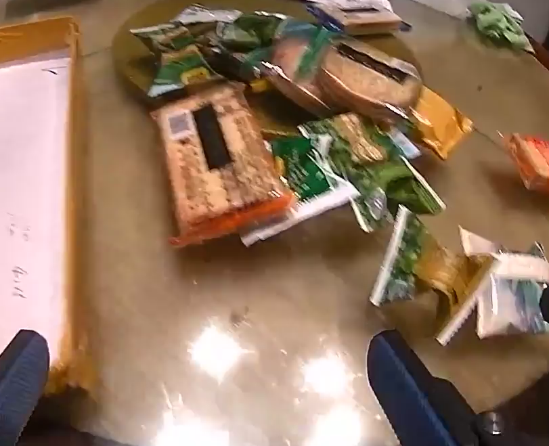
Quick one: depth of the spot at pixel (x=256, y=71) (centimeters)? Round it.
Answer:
30 centimeters or so.
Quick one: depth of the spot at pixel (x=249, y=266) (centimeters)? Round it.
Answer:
25 centimeters or so.
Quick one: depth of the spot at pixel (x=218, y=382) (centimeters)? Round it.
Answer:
20 centimeters or so.
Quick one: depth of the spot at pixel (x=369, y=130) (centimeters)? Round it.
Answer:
27 centimeters or so.
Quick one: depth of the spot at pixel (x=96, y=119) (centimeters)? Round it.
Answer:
31 centimeters or so.
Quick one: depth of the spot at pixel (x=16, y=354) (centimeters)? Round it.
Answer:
9 centimeters or so.
